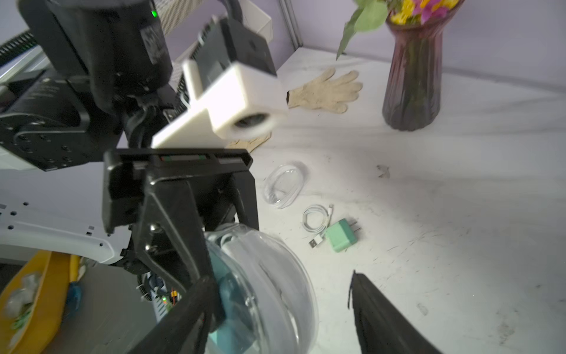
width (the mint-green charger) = 4.6 cm
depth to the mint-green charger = 35.6 cm
